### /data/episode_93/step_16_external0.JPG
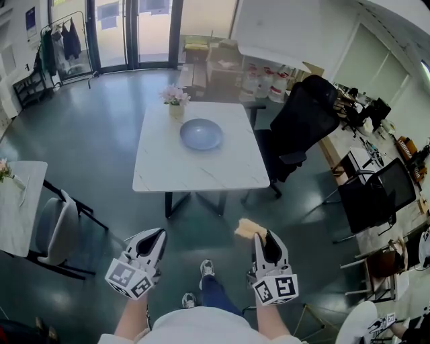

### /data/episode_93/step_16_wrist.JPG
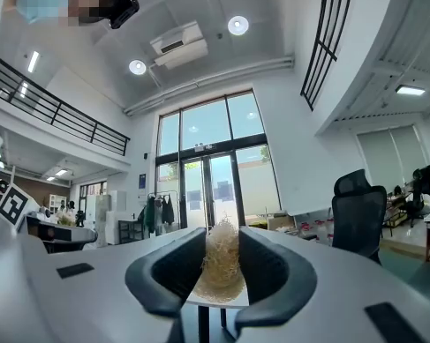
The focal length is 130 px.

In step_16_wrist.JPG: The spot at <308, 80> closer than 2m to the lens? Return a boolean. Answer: False
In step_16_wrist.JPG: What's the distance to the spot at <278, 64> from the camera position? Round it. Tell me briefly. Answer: 3.0m, roughly.
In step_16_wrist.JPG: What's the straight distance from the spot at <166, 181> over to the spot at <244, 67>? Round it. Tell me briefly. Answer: Roughly 4.1m in a straight line.
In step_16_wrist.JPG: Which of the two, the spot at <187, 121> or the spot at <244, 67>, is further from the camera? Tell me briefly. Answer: Probably the spot at <187, 121>.
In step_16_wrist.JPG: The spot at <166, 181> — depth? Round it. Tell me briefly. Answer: Looks like 3.9m.
